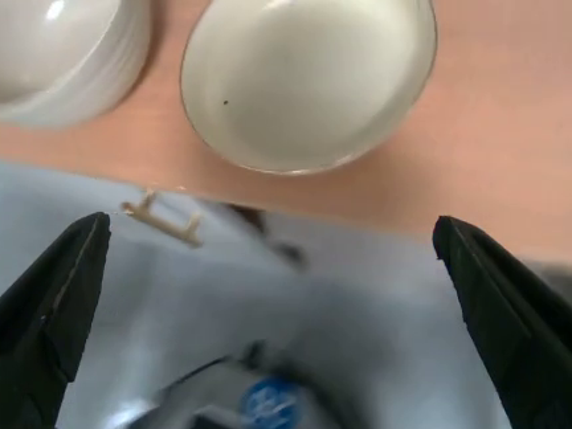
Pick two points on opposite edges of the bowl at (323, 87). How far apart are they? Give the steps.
Real size ≈ 13.9 cm
Edge pixels: (182, 87), (423, 87)
Apparent size = 423 - 182 = 241 px
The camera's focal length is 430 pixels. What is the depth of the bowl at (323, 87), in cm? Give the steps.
Distance = focal length · real size / apparent size = 430 · 13.9 / 241 = 24.8 cm
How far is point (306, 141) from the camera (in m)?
0.268
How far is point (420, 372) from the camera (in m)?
0.874
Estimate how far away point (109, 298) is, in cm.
97.9
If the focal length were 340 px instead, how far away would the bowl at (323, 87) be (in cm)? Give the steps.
Distance = focal length · real size / apparent size = 340 · 13.9 / 241 = 19.6 cm
